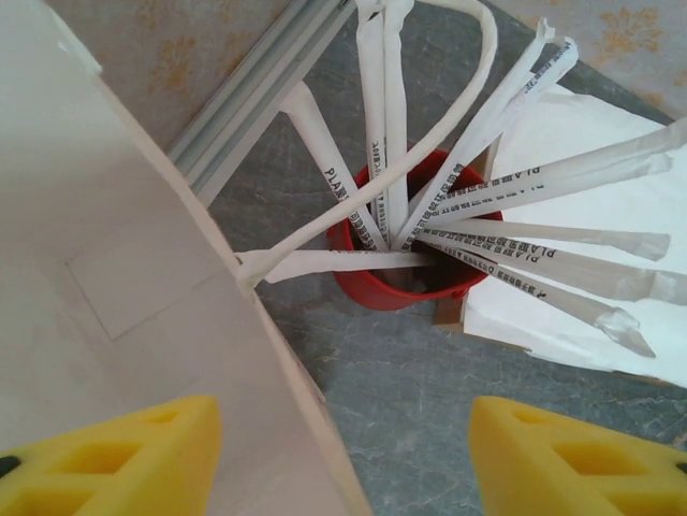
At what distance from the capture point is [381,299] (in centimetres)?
29.2

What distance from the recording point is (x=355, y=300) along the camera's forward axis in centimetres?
34.6

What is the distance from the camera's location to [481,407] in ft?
0.285

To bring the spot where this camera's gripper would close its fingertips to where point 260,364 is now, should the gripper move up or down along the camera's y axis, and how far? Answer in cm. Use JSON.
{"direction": "down", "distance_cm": 5.0}

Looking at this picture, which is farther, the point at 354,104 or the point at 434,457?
the point at 354,104

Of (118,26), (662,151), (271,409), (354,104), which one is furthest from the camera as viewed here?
(354,104)

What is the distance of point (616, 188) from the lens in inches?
13.02

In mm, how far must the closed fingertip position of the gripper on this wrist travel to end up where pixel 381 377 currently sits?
261

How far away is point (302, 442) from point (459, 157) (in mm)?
239

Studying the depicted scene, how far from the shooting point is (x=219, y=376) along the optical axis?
1.090 ft

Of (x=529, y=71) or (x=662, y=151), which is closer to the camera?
(x=662, y=151)

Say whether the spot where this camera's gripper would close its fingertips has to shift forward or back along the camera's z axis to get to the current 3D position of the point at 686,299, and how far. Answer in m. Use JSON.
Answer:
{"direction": "forward", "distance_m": 0.070}

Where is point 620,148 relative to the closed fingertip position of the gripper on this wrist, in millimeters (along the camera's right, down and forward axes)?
(131, -86, 102)

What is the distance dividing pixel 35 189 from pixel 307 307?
0.207 meters

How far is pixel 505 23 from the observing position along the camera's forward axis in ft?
1.400

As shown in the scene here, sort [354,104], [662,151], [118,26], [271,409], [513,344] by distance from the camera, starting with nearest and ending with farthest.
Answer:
[662,151] < [118,26] < [513,344] < [271,409] < [354,104]

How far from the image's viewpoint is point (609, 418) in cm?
35.8

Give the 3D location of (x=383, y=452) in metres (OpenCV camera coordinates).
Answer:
(0.036, 0.153, 0.335)

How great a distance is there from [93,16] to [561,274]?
0.967 ft

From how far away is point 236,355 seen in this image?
337 millimetres

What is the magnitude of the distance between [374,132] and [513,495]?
0.593 feet

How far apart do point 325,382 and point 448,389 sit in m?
0.102

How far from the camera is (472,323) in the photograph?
0.977 ft

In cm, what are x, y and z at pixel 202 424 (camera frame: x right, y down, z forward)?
(-2.7, 3.3, 8.4)

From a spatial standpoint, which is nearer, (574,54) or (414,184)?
(574,54)

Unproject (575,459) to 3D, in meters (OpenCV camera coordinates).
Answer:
(0.040, 0.034, 0.071)

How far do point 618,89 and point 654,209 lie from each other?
0.165 metres
